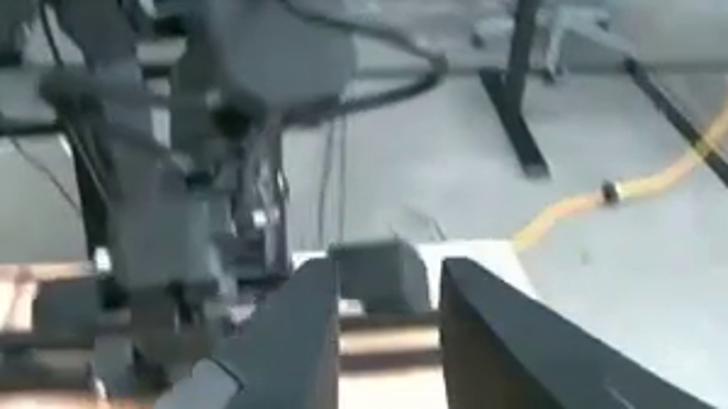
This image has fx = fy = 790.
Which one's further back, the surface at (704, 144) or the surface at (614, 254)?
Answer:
Comparing how far the surface at (704, 144) and the surface at (614, 254) are from the camera, the farther is the surface at (704, 144).
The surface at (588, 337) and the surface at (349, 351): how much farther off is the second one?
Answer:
Subtracting the depth of the surface at (588, 337) from that of the surface at (349, 351) gives 75 cm.
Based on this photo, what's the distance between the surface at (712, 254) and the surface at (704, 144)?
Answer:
In the real scene, the surface at (712, 254) and the surface at (704, 144) are separated by 67 cm, point to point.
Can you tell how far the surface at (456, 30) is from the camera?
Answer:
The camera is separated from the surface at (456, 30) by 379 cm.
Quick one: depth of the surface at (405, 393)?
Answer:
Measured from the camera, the surface at (405, 393) is 80 cm away.
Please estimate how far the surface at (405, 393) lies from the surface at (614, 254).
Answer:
As the crow flies, the surface at (405, 393) to the surface at (614, 254) is 183 cm.
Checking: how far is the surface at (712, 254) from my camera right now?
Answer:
The range from the camera to the surface at (712, 254) is 250 cm.
